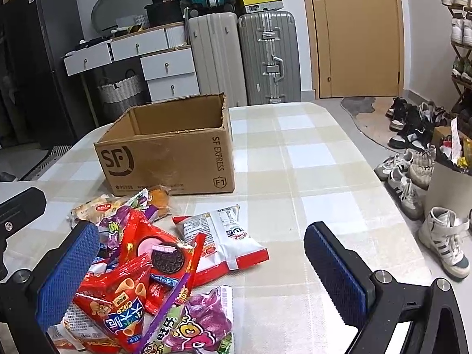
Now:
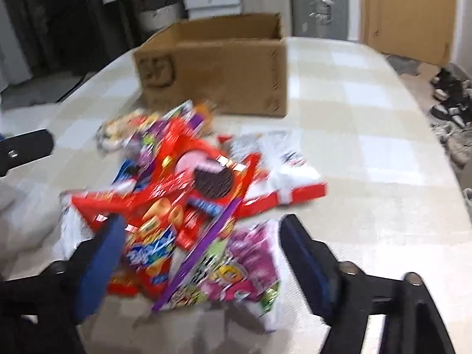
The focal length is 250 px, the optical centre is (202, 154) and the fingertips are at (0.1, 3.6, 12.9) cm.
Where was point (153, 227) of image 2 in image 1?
[123, 299]
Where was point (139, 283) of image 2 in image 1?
[119, 343]
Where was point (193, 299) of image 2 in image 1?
[160, 351]
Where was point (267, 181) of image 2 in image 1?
[215, 255]
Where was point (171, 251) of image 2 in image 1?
[141, 316]
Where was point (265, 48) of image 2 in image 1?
[208, 135]
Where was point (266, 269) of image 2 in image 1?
[218, 324]
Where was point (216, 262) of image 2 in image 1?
[175, 322]
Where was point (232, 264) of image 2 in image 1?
[190, 324]
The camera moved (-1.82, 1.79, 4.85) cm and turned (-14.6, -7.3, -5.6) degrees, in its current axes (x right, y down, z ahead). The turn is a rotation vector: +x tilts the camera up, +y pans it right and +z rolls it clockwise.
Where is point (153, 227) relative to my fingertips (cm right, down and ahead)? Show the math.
Match in image 1: (123, 299)
Lens distortion: too large to triangulate
Estimated depth ≈ 16.9 cm
Right of the camera ≈ -3.5 cm
Down from the camera ≈ 5.1 cm
From the fingertips = (right, down, depth) − fingertips = (-3.5, 5.1, 16.9) − (0.1, 3.6, 12.9) = (-3.6, 1.5, 4.0) cm
Between the fingers? no
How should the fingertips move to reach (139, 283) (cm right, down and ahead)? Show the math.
Match in image 1: (119, 343)
Lens distortion: too large to triangulate
Estimated depth ≈ 17.0 cm
Right of the camera ≈ -4.8 cm
Down from the camera ≈ 9.9 cm
From the fingertips = (right, down, depth) − fingertips = (-4.8, 9.9, 17.0) − (0.1, 3.6, 12.9) = (-4.9, 6.3, 4.1) cm
Between the fingers? no
